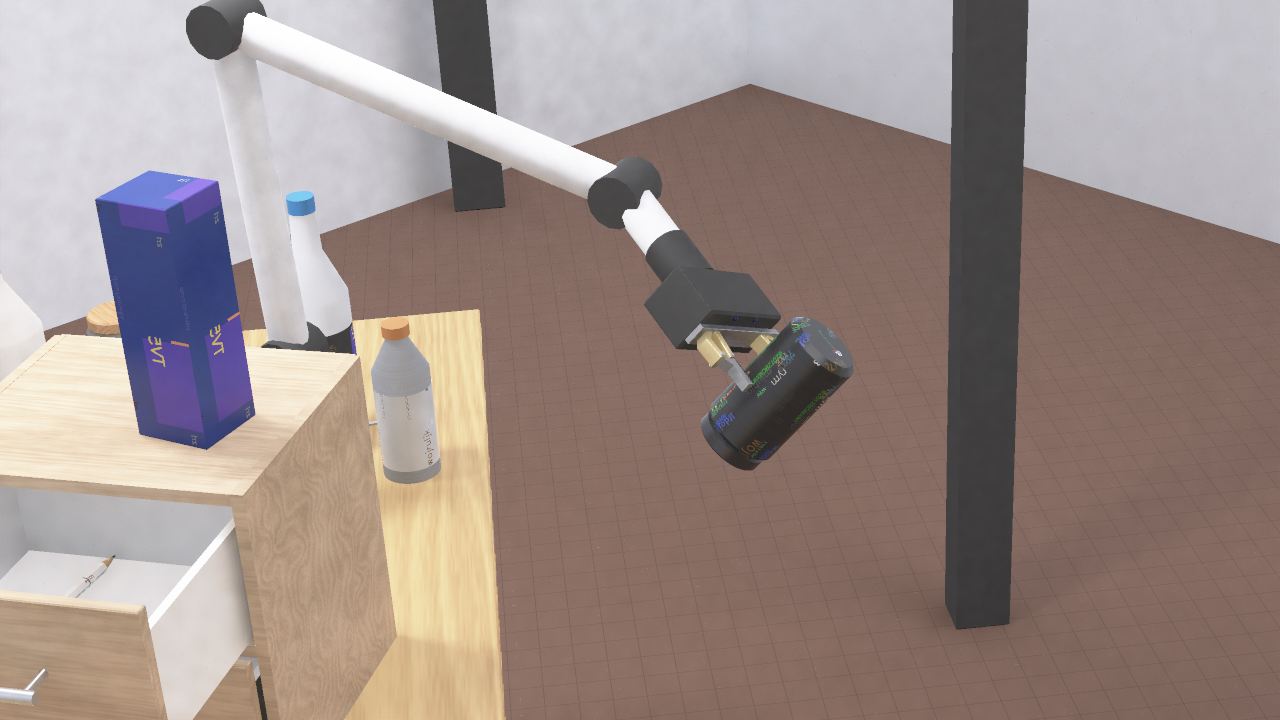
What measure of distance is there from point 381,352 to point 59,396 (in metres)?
0.454

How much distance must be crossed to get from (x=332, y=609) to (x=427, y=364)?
448 millimetres

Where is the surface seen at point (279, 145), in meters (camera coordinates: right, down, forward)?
(-0.890, -0.530, 4.985)

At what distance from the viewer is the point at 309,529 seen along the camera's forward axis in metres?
1.718

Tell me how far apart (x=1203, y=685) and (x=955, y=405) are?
23.60 inches

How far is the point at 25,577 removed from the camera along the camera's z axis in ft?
5.795

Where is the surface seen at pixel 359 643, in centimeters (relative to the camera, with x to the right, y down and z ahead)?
(-25.6, 25.9, 184.4)

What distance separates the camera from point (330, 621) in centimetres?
177.5

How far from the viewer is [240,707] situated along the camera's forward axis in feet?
5.490

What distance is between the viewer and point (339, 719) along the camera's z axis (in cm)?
180.9

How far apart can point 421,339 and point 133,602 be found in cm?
85.0

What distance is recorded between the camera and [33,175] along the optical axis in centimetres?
457.5

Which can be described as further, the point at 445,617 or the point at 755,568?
the point at 755,568

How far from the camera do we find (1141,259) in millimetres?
4726

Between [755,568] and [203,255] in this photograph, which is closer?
[203,255]

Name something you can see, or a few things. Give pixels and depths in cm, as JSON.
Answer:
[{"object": "jar", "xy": [777, 393], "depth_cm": 180.1}]

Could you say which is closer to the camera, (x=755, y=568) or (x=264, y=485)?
(x=264, y=485)

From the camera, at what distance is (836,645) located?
11.147 feet
